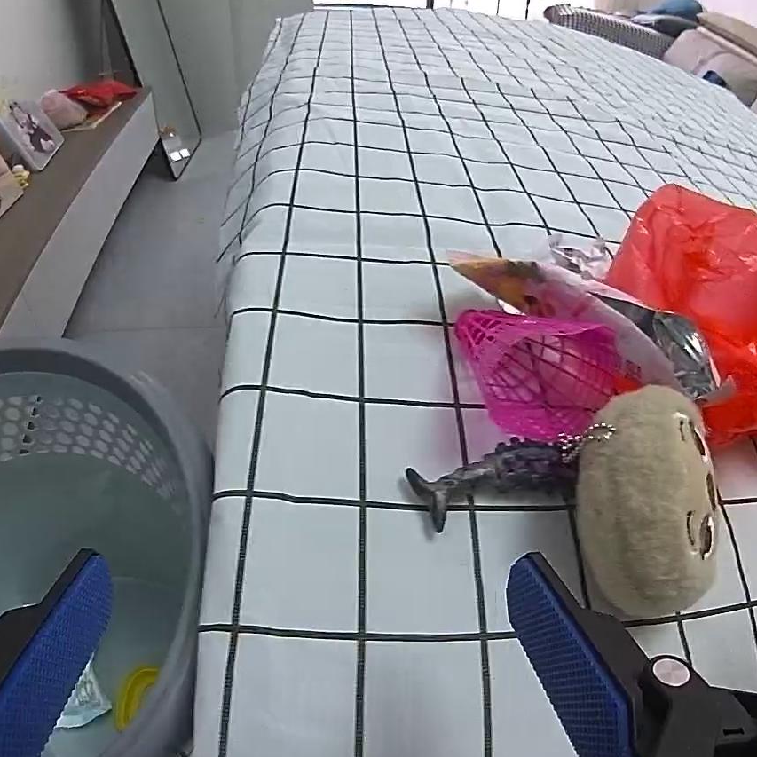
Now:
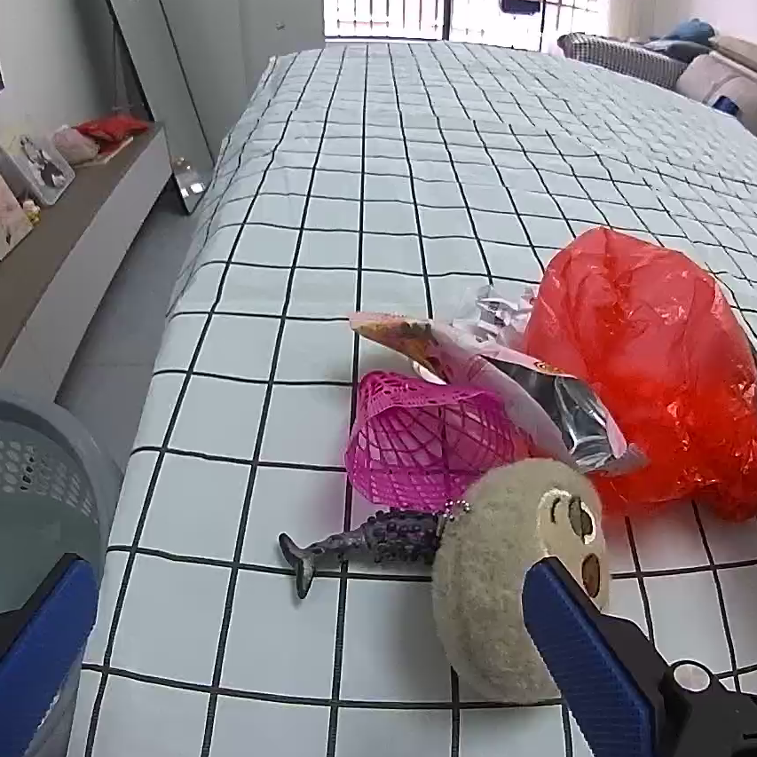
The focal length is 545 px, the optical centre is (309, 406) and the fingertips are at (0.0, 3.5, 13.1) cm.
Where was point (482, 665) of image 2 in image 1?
[639, 576]
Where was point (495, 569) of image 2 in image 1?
[651, 481]
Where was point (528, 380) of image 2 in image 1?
[634, 316]
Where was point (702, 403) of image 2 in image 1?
out of view
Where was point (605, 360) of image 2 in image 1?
[694, 302]
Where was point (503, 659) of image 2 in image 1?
[661, 567]
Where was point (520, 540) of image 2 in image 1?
[669, 455]
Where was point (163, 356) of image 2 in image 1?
[240, 295]
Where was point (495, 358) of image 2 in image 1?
[603, 295]
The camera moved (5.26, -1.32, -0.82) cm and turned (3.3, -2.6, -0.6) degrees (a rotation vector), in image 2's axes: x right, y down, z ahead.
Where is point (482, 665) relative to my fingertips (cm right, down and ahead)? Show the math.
Same point in image 1: (639, 576)
Lens distortion: too large to triangulate
Depth by eye ≈ 13.0 cm
Right of the camera ≈ 4.7 cm
Down from the camera ≈ 7.0 cm
Offset = (right, down, depth) - fingertips = (4.7, 7.0, 13.0) - (0.0, 3.5, 13.1) = (4.7, 3.5, -0.1) cm
Would the fingertips close on that exact spot? no
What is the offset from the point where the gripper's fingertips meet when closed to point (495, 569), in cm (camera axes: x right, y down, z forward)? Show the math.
Same point in image 1: (651, 481)
Lens distortion: too large to triangulate
Depth by eye ≈ 13.3 cm
Right of the camera ≈ 4.9 cm
Down from the camera ≈ 4.3 cm
Offset = (right, down, depth) - fingertips = (4.9, 4.3, 13.3) - (0.0, 3.5, 13.1) = (4.9, 0.8, 0.2) cm
Would the fingertips close on that exact spot? maybe
